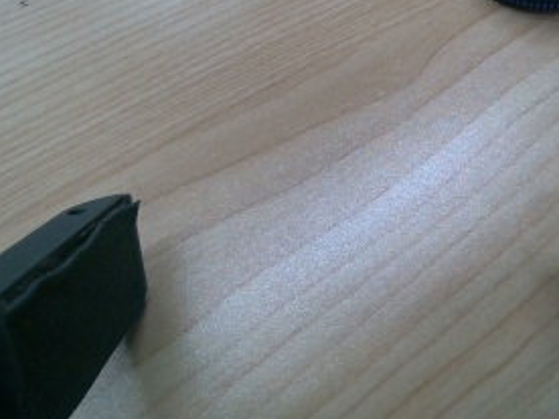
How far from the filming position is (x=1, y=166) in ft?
0.382

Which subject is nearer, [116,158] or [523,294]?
[523,294]

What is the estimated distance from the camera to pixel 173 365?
9.3 centimetres

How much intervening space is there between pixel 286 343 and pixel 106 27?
0.103 m

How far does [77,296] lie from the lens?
70 mm

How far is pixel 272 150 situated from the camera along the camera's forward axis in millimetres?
112

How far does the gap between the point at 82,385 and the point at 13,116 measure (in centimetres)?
8.2

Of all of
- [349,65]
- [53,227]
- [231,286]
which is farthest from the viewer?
[349,65]

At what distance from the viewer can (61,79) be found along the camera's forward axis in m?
0.126

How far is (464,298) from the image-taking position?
0.303 ft

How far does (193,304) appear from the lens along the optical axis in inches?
3.86

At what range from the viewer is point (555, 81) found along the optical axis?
0.369ft

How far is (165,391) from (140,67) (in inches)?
3.32

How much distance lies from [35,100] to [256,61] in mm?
59

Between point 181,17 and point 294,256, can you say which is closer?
point 294,256

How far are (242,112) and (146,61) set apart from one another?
32mm

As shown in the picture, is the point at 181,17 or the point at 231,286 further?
the point at 181,17

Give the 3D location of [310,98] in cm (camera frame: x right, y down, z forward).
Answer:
(0.9, -2.9, 11.7)

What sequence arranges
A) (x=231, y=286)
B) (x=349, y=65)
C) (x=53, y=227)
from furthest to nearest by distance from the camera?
(x=349, y=65)
(x=231, y=286)
(x=53, y=227)

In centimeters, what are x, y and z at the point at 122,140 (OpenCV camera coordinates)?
(-3.9, -1.7, 11.7)

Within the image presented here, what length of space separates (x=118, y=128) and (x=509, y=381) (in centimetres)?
11.0

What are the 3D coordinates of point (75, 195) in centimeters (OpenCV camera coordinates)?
(-4.8, -0.3, 11.1)

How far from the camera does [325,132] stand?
0.369 ft
